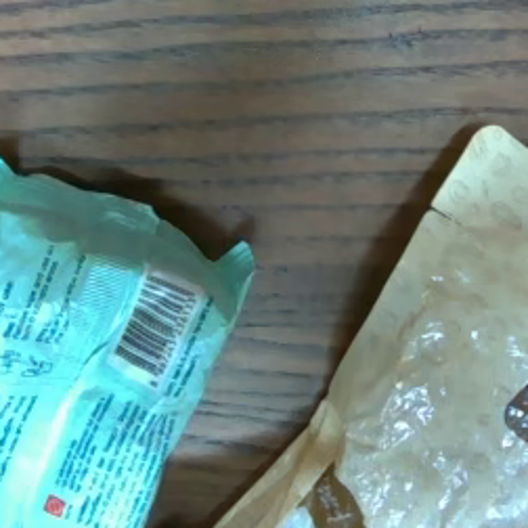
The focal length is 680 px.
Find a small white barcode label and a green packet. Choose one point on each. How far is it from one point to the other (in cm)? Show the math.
Small white barcode label: pixel (168, 294), depth: about 16.8 cm
Green packet: pixel (80, 304), depth: about 16.6 cm
Gap in the image plane: about 2.1 cm
Depth gap = 16.8 - 16.6 = 0.2 cm
Straight-line distance = sqrt(gap in the image plane^2 + depth gap^2) = sqrt(2.1^2 + 0.2^2) = 2.1 cm
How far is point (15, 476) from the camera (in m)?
0.176
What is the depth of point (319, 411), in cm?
19.4
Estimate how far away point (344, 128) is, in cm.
18.1
